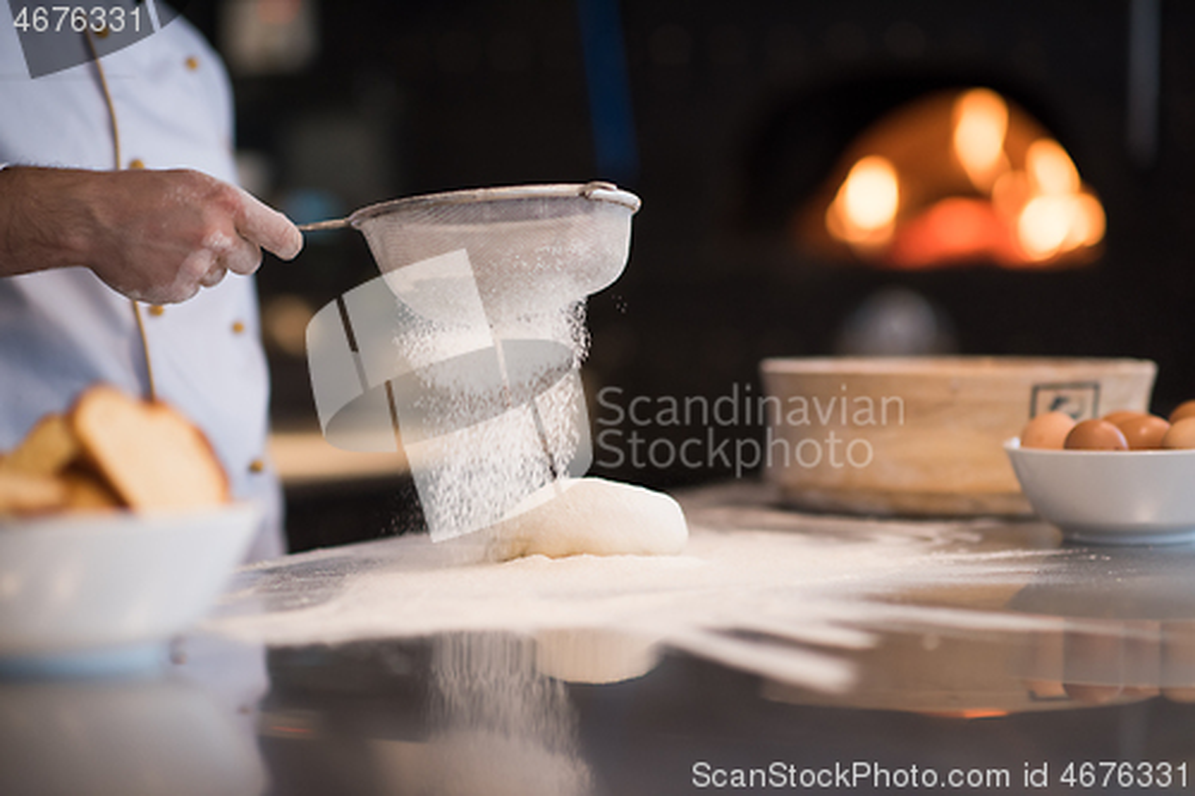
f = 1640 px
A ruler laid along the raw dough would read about 13.5 cm.
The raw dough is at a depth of 115.0 cm.
